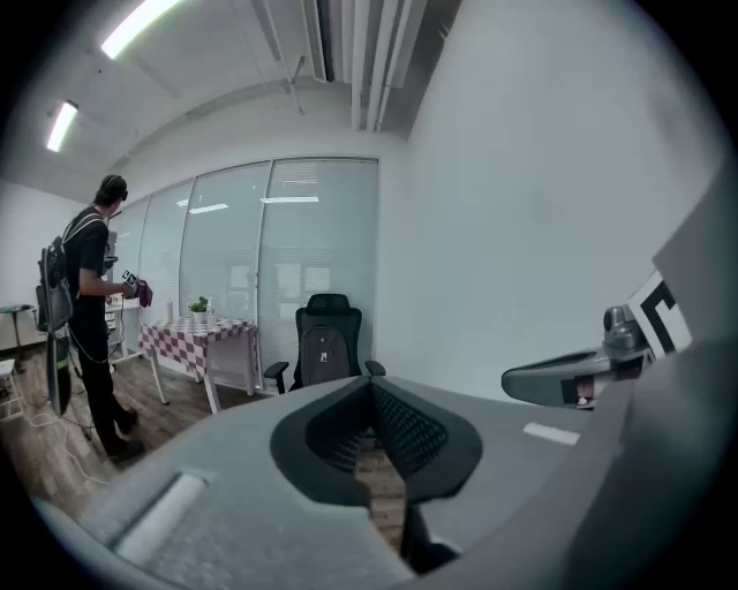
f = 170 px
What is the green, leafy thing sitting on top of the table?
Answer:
A potted plant
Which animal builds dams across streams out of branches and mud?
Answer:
The beaver
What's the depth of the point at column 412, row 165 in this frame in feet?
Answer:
4.7ft.
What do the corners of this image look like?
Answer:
The corners are black, as the wide-angle lens gives a rounded view.
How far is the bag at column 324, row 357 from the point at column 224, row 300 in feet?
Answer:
4.1ft.
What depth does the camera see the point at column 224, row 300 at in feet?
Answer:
4.8ft.
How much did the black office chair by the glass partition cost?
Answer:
The photo can't tell us what the chair cost.
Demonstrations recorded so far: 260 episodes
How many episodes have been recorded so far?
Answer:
So far, 260 episodes have been recorded.
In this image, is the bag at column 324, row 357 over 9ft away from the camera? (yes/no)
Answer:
No.
